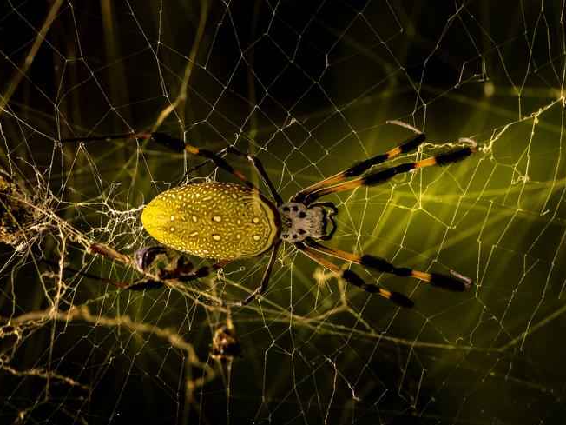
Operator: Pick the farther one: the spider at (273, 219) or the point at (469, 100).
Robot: point at (469, 100)
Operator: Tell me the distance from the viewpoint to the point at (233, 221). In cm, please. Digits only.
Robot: 11
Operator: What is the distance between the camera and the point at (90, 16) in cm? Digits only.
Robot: 14
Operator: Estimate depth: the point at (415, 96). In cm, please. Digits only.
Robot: 15
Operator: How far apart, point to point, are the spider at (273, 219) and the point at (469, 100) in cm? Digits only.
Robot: 6
